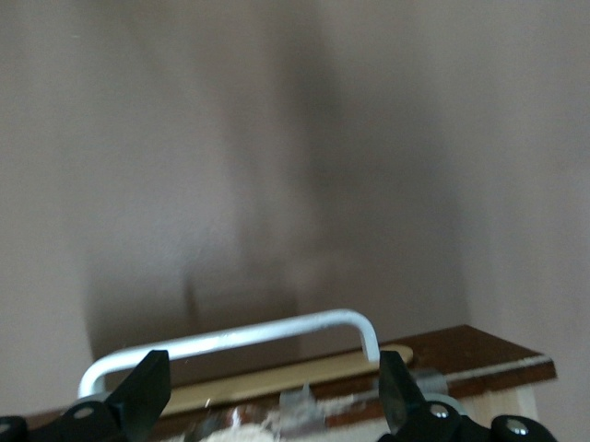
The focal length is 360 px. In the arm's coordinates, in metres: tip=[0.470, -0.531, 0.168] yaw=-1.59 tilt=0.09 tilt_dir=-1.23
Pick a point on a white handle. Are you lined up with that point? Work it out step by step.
White handle: at (191, 345)
Going straight down, the gripper lands at: (271, 281)
Error right in the picture ≈ -0.058 m
Error up in the picture ≈ -0.027 m
Picture right, in the arm's axes = (cos(yaw), sin(yaw)) = (cos(-1.59), sin(-1.59)) = (-0.019, -1.000)
Picture up, in the arm's axes = (-sin(yaw), cos(yaw)) = (1.000, -0.019)
Move = error right · picture right + error up · picture up = -0.058 · (-0.019, -1.000) + (-0.027) · (1.000, -0.019) = (-0.026, 0.059) m
New position = tip + move = (0.470, -0.531) + (-0.026, 0.059) = (0.444, -0.472) m
Length of the move = √((-0.026)² + 0.059²) = 0.064 m
Lined up (within 0.02 m)? 0.064 ≥ 0.02, so no
